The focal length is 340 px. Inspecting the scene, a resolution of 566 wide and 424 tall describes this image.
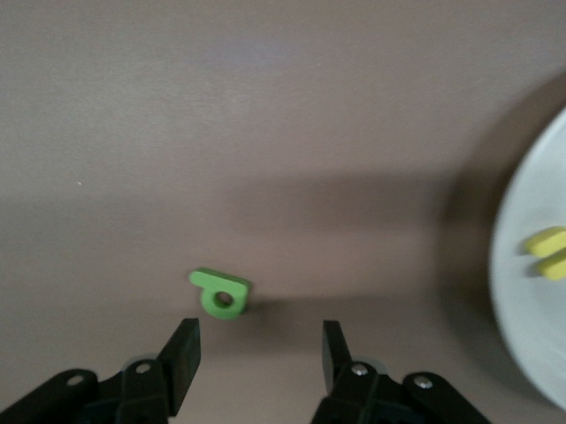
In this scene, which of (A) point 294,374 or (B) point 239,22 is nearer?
(B) point 239,22

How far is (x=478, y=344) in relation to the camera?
0.192 metres

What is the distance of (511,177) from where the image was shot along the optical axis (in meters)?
0.174

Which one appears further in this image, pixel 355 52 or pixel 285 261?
pixel 285 261

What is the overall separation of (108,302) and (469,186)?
0.698 feet

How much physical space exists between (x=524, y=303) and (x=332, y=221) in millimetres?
108

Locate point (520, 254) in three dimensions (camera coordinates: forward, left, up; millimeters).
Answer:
(173, -120, -21)

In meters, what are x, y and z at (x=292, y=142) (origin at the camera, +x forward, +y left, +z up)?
(0.179, -0.004, 0.037)

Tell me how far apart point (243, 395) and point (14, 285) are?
0.153 m

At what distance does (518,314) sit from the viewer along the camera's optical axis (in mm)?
171

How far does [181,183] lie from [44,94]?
0.287 feet

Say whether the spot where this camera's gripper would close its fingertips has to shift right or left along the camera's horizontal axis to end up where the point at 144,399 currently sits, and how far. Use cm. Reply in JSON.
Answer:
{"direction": "left", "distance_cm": 2.9}

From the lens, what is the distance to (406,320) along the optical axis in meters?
0.193

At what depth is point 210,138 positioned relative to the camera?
7.11 inches

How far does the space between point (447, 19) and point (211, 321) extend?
0.202 meters

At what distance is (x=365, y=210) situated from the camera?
0.183 metres

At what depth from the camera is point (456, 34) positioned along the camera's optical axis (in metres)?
0.165

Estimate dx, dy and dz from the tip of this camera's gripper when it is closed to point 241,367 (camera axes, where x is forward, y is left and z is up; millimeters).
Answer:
(41, 15, -33)

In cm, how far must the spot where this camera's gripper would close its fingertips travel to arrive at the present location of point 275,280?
3.7

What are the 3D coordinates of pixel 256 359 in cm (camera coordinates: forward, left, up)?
(20.3, 1.7, -8.7)

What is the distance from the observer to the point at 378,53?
0.552 feet

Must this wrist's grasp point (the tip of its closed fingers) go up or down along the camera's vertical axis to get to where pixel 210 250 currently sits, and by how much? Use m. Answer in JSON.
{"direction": "up", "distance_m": 0.039}

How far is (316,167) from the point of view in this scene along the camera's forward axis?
0.592 feet
